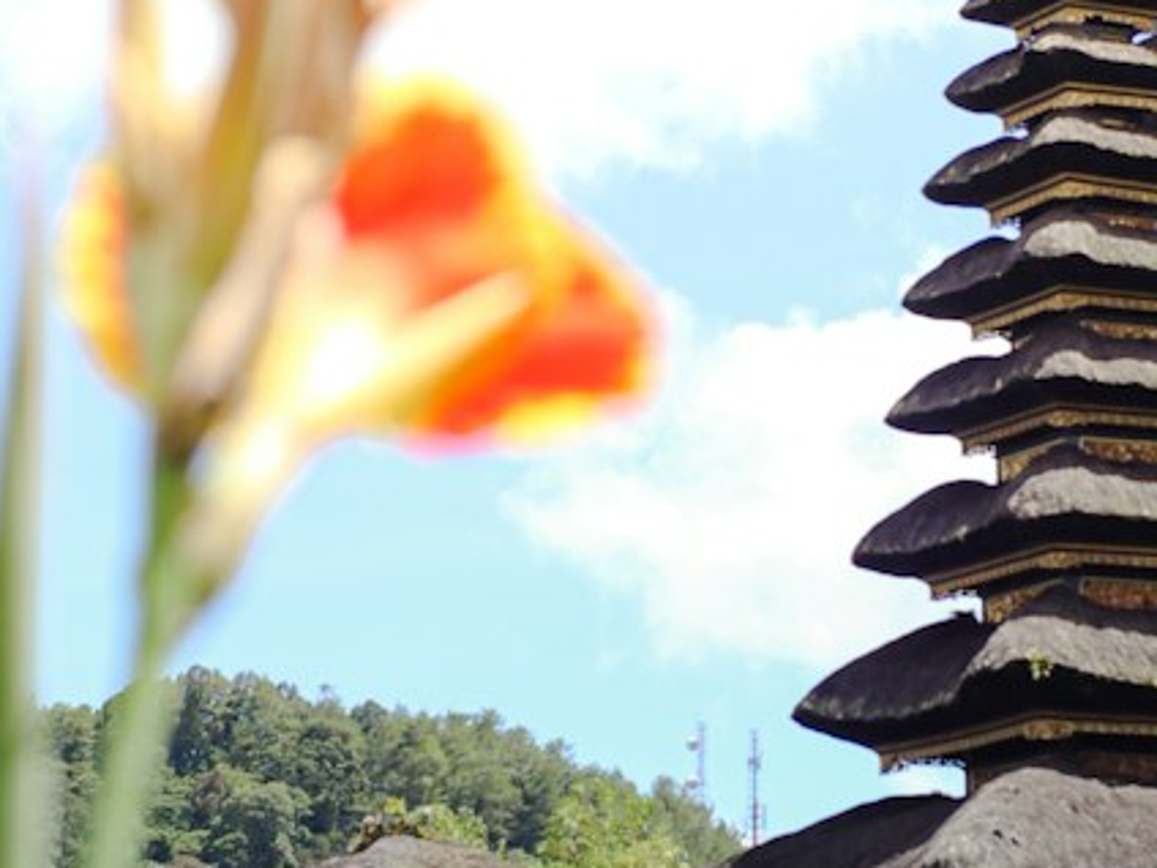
The real-world length of the yellow and orange canna flower near (377, 315) comes to approximately 0.10 m.
The distance from the camera to the yellow and orange canna flower near (377, 315) is 0.86 m.
The physical width of the yellow and orange canna flower near (377, 315) comes out to 0.06 m.
